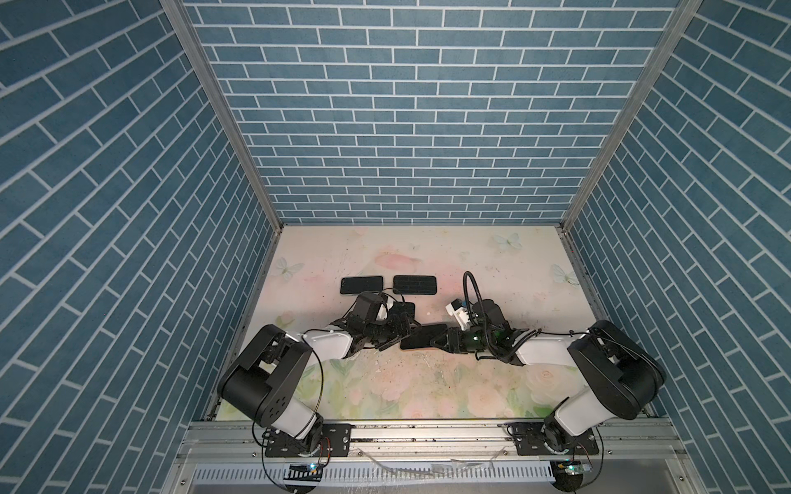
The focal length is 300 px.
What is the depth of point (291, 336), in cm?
51.0
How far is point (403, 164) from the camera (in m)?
1.057
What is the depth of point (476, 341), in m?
0.780
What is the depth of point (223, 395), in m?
0.458
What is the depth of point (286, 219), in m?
1.259
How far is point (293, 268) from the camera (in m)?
1.099
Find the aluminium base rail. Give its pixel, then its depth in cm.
(200, 462), 72.7 cm
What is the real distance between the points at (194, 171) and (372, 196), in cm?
56.2
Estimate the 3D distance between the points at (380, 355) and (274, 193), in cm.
72.8
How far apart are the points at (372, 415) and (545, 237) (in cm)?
90.9
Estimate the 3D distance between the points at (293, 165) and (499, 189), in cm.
75.2
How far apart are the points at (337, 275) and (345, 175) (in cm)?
36.0
